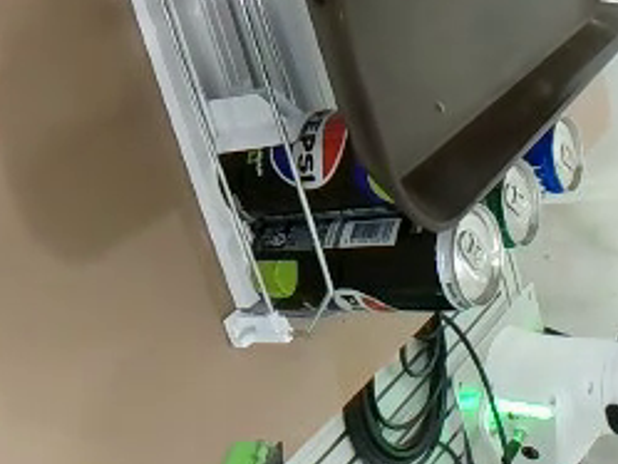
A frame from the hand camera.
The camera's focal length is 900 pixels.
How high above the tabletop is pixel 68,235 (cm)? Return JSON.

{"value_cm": 0.0}

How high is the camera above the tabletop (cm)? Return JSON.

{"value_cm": 36.6}

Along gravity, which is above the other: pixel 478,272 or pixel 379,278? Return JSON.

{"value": "pixel 478,272"}

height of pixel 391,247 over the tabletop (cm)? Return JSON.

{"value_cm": 11.3}

